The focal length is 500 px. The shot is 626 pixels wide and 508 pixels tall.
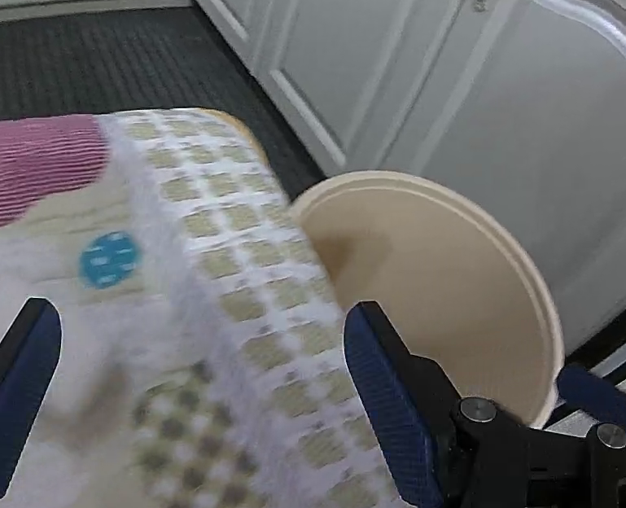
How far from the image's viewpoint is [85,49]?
3.653 ft

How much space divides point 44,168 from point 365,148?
2.335 ft

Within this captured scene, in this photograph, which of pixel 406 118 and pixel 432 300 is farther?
pixel 406 118

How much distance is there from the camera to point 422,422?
83mm

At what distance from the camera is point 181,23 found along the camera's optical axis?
1298 mm

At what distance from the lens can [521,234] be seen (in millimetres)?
658

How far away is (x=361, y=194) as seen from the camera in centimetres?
43.8

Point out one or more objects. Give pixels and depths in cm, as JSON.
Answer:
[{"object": "bin", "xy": [518, 259], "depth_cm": 44.2}]

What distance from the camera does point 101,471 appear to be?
174mm

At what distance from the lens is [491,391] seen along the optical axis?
17.55 inches

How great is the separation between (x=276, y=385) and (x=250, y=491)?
0.051 metres

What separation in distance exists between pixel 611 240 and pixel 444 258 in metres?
0.245

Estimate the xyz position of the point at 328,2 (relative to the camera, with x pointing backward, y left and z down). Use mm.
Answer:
(-861, -45, -464)

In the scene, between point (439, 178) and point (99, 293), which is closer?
point (99, 293)

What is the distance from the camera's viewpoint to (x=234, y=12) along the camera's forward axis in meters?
1.146

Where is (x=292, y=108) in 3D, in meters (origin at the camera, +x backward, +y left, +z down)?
(-1.052, 0.039, -0.311)

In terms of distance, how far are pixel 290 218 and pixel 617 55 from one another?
1.483ft

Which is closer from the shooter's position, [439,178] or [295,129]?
[439,178]
